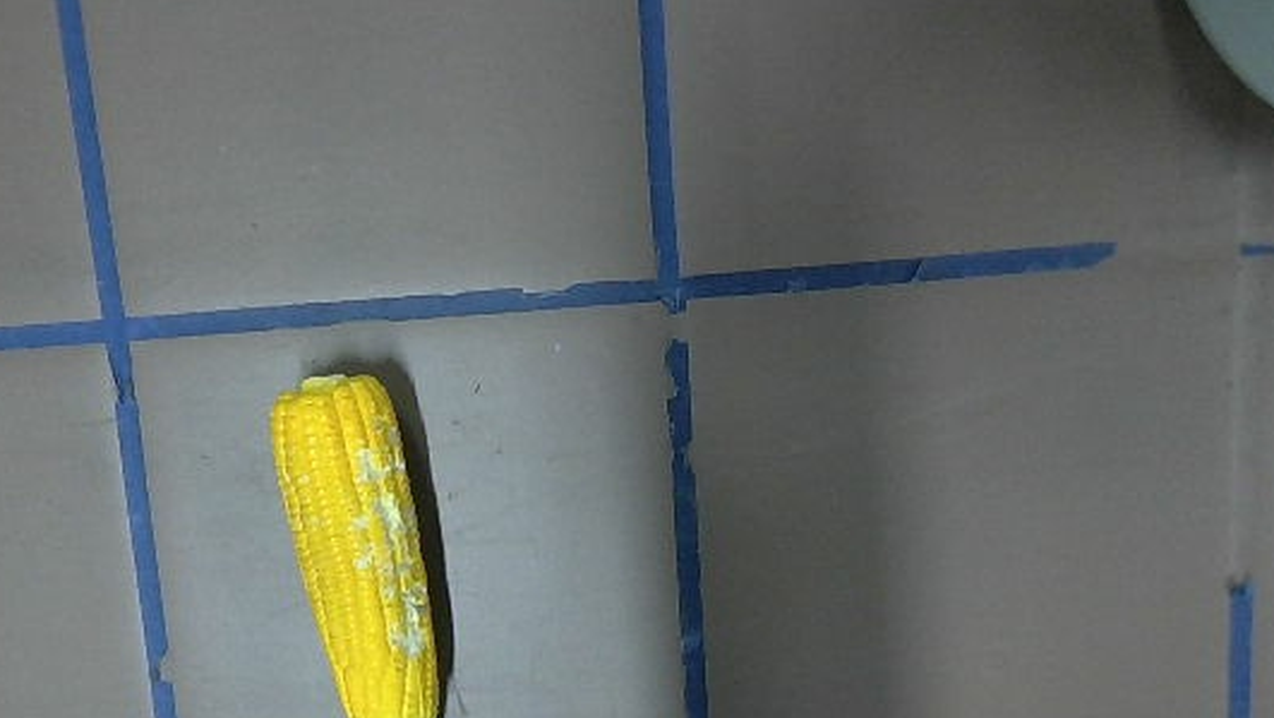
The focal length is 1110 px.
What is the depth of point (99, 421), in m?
0.484
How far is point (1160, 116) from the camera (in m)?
0.451
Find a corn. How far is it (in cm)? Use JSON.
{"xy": [341, 474], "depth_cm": 43.7}
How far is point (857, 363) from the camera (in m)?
0.471
